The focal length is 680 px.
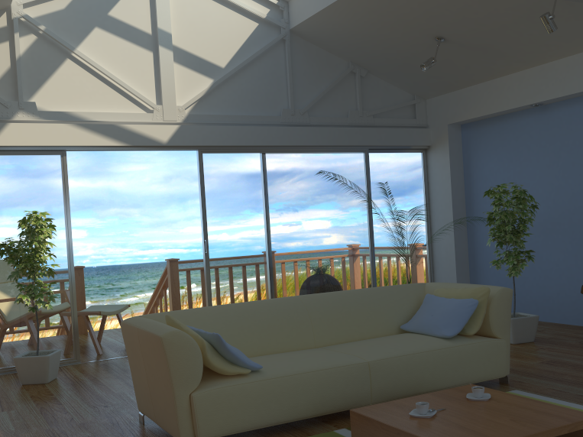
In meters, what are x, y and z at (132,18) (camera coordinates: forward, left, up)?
(6.58, 1.54, 1.93)

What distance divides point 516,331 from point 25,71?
4903 mm

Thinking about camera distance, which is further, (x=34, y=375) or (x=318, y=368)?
(x=34, y=375)

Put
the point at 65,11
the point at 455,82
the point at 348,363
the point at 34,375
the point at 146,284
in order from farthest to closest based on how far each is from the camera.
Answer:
the point at 146,284
the point at 455,82
the point at 65,11
the point at 34,375
the point at 348,363

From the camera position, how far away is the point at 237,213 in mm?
6981

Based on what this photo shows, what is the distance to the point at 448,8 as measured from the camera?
6.13 metres

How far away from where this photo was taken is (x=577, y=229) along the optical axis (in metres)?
6.61

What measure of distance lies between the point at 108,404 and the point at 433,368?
7.19 feet

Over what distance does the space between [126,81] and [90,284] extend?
23.0 feet

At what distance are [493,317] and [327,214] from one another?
327 cm

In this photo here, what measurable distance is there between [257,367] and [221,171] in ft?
11.7

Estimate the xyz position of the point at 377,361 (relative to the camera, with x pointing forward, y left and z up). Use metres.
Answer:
(3.95, -0.50, -0.84)

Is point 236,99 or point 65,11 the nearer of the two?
point 65,11

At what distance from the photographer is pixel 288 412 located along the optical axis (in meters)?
3.64

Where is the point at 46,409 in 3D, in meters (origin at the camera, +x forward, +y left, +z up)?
(4.53, 1.67, -1.30)

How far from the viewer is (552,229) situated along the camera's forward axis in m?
6.87

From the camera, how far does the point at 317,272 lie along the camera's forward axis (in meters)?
7.40

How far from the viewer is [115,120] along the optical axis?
6.41 m

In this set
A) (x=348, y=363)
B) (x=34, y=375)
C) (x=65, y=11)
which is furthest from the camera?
(x=65, y=11)

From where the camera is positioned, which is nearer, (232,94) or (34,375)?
(34,375)

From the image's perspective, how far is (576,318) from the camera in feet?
21.8

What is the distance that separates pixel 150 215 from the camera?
13132 millimetres

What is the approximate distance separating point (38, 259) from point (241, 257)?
2225 mm
